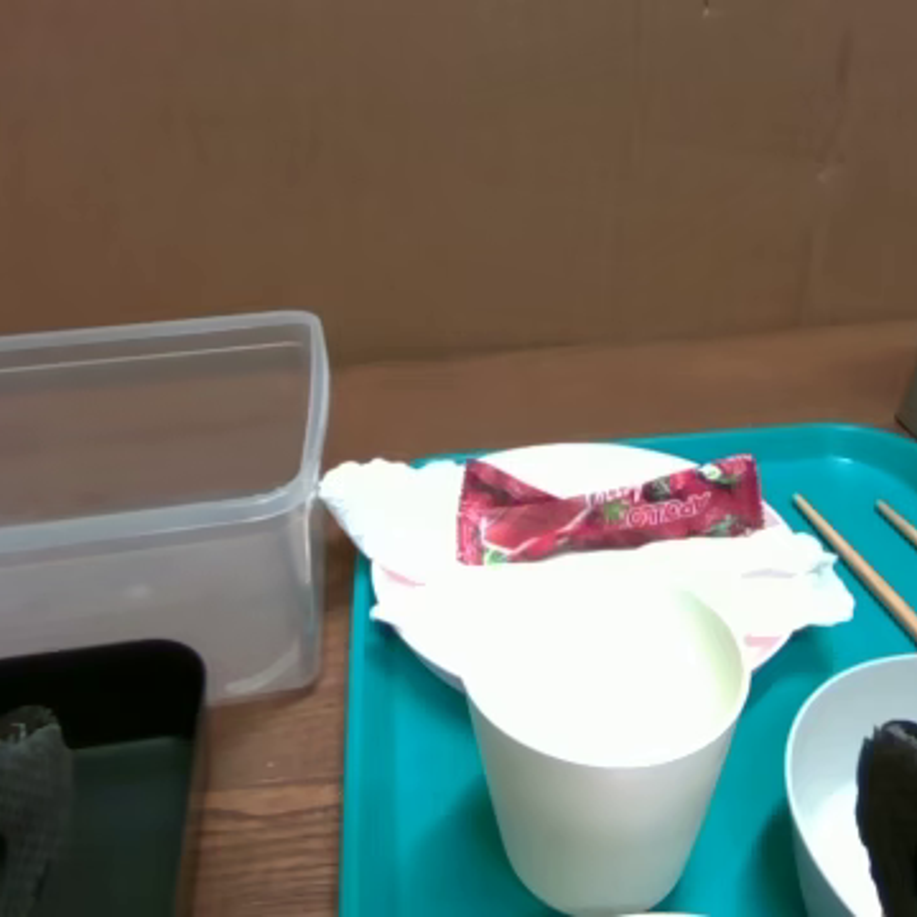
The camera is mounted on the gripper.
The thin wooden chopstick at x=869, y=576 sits 0.321 m from the gripper's fingertips.
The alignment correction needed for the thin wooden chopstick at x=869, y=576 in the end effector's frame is 0.177 m right and 0.133 m down.
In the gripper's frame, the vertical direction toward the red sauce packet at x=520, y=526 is down.
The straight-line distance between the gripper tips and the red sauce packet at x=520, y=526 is 0.277 m.
